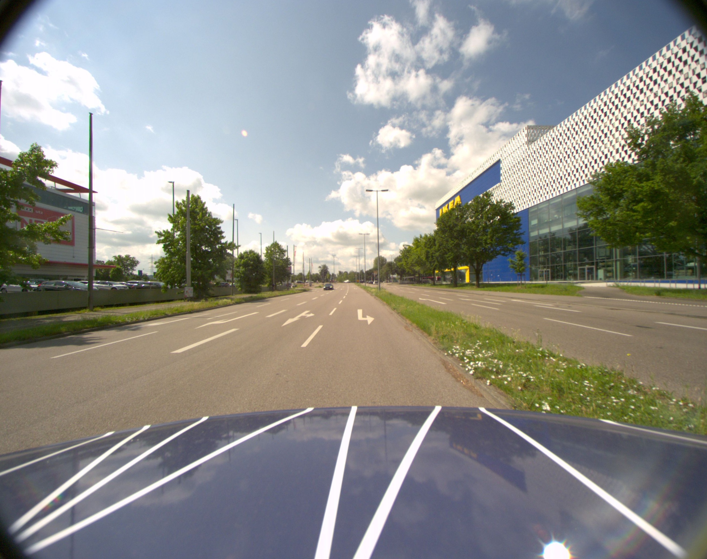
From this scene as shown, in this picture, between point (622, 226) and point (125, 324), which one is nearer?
point (125, 324)

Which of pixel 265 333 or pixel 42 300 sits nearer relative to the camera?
pixel 265 333

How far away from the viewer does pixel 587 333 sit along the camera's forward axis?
747 centimetres

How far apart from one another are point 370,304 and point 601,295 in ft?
63.4

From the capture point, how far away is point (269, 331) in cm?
881

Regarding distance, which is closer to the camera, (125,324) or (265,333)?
(265,333)

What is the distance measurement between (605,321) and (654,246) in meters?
17.7

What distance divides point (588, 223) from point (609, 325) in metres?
19.7

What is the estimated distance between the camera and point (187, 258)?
70.5ft

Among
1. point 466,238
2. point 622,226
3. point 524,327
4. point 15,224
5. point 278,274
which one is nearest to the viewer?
point 524,327

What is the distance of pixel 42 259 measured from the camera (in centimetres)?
1295

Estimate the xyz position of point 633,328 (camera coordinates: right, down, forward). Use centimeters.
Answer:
(924, 154, 824)

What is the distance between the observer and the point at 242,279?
37764 mm

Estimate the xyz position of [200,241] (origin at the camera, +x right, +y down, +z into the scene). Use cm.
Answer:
(-1486, -390, 2395)

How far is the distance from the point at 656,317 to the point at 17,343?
77.2 feet

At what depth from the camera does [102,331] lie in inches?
373

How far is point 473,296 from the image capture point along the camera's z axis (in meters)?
24.7

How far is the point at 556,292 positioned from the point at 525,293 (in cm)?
250

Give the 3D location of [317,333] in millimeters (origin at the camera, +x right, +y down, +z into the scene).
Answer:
(-1254, 1703, 8258)

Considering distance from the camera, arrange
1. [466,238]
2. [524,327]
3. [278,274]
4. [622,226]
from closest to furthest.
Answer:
[524,327] < [622,226] < [466,238] < [278,274]

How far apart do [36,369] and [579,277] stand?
55.5m

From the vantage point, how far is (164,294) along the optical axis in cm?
2303

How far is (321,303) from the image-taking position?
19.6 meters
